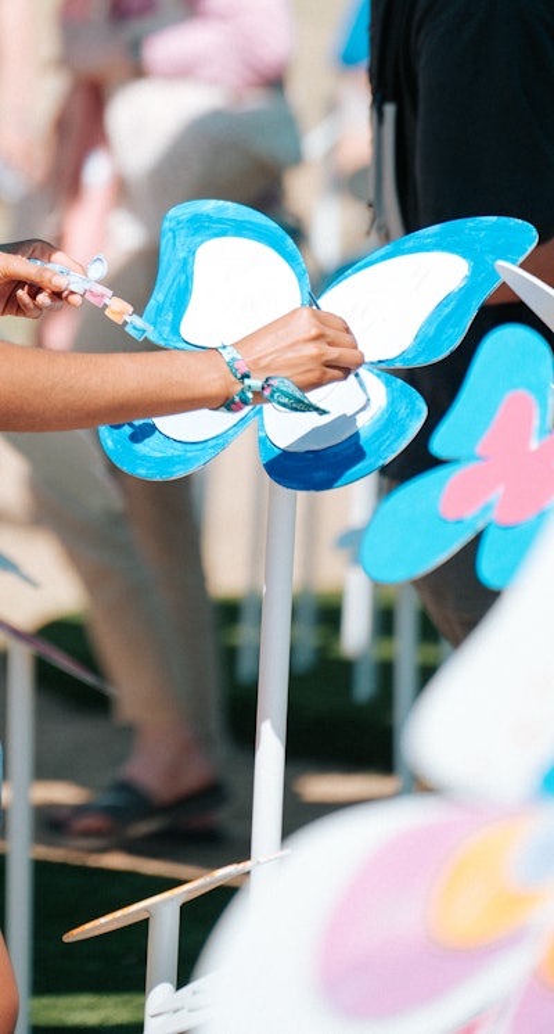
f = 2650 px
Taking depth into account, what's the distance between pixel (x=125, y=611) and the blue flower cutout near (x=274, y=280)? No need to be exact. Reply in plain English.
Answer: Measured in 3D, the distance from pixel (x=125, y=611) to the blue flower cutout near (x=274, y=280) is 4ft.
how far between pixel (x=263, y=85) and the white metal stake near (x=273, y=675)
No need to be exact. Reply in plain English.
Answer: The straight-line distance between pixel (x=263, y=85) and the white metal stake near (x=273, y=675) is 4ft.
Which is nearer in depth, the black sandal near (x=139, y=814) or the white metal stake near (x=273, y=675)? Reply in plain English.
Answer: Between the black sandal near (x=139, y=814) and the white metal stake near (x=273, y=675), the lens is nearest to the white metal stake.
